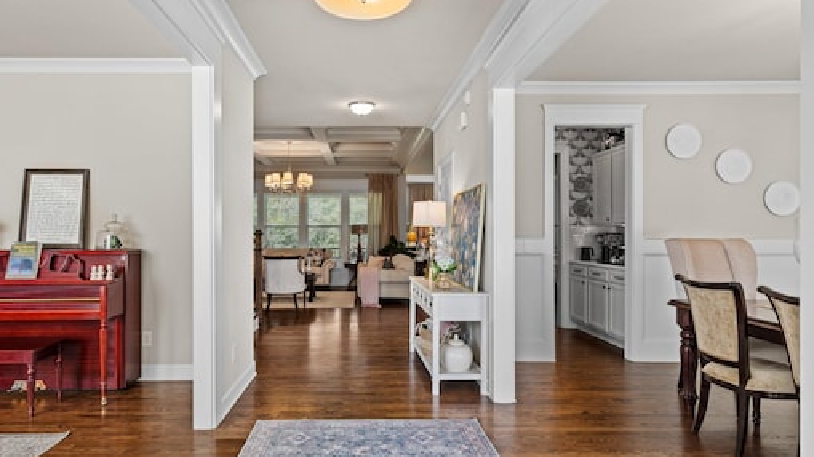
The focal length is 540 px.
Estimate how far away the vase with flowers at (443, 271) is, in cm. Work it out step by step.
Edge pixels: (446, 252), (443, 289)
Actual size ≈ 31.3 cm
Size in pixels = sqrt((446 - 443)^2 + (289 - 252)^2) = 37 px
Depth = focal length * actual size / size in pixels = 540 * 31.3 / 37 = 456.8 cm
